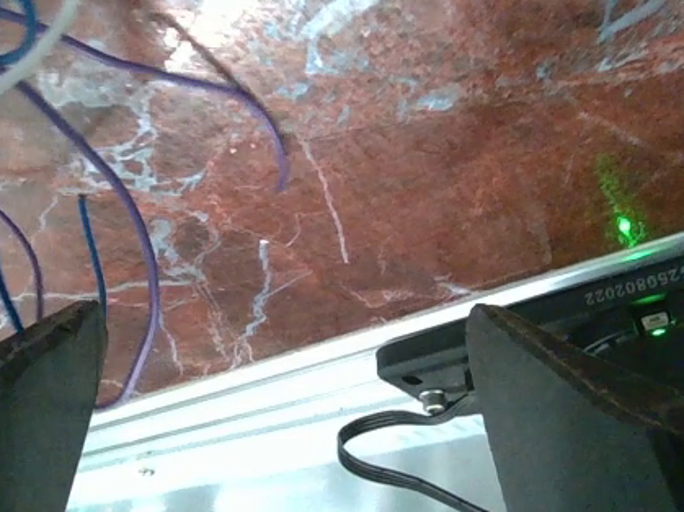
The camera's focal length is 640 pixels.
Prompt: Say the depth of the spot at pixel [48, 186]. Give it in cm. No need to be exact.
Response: The camera sees the spot at pixel [48, 186] at a depth of 17 cm.

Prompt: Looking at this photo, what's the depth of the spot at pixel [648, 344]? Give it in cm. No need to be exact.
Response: Along the camera's viewing axis, the spot at pixel [648, 344] is 19 cm out.

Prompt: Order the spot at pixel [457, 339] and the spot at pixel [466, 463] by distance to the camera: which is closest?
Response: Checking the spot at pixel [457, 339] against the spot at pixel [466, 463], the one with less depth is the spot at pixel [457, 339].

